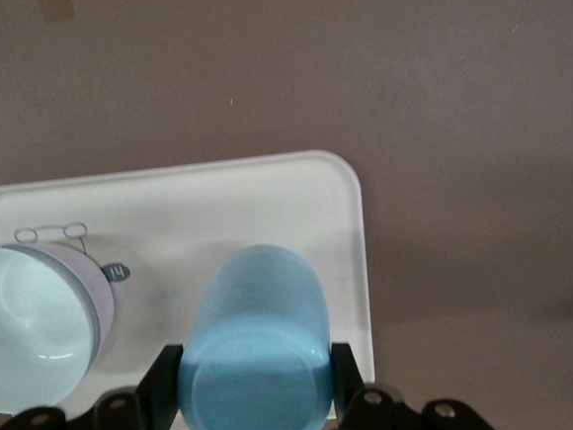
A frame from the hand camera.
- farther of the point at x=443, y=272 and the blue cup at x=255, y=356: point at x=443, y=272
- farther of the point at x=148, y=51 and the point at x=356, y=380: point at x=148, y=51
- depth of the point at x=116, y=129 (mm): 288
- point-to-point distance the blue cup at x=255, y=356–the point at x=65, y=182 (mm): 240
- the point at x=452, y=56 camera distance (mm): 277
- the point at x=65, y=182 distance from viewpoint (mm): 294
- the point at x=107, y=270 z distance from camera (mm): 306
